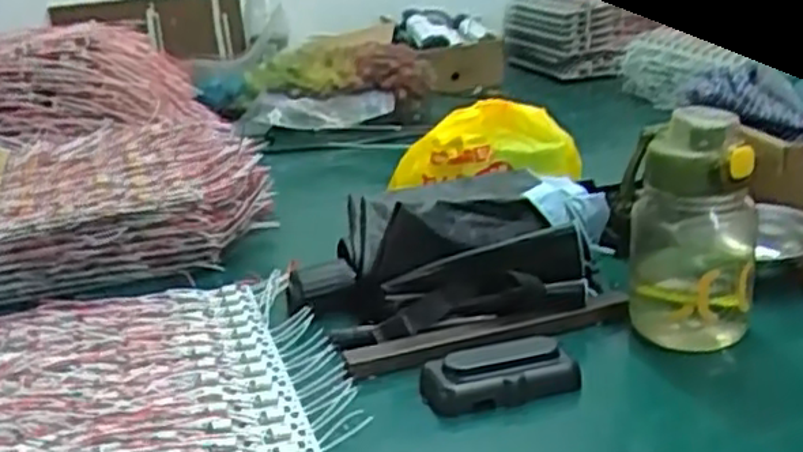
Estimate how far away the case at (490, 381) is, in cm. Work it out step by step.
Edge pixels: (420, 392), (577, 362)
True size ≈ 11.1 cm
Size in the image = √((577 − 420)² + (392 − 362)²) = 160 px
Focal length ≈ 850 px
Depth = focal length × true size ÷ size in the image = 850 × 11.1 ÷ 160 = 59.0 cm
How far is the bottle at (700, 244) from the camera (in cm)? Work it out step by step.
Edge pixels: (700, 106), (689, 353)
True size ≈ 18.1 cm
Size in the image = √((700 − 689)² + (353 − 106)²) = 247 px
Depth = focal length × true size ÷ size in the image = 850 × 18.1 ÷ 247 = 62.3 cm
